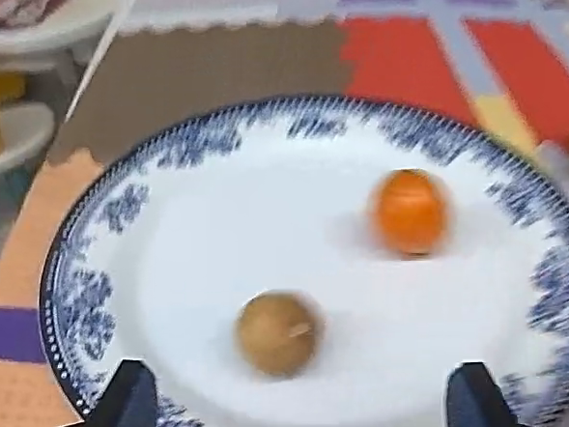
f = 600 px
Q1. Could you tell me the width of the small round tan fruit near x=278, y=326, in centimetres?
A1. 2.8 centimetres.

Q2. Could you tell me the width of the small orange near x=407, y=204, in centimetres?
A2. 2.9 centimetres.

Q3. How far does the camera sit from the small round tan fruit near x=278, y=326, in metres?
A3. 0.188 metres.

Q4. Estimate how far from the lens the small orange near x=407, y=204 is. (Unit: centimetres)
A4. 22.2 centimetres.

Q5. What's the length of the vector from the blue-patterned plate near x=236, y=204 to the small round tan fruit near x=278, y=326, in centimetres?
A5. 9.0 centimetres.

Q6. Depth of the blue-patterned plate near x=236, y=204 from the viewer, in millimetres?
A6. 265 millimetres.

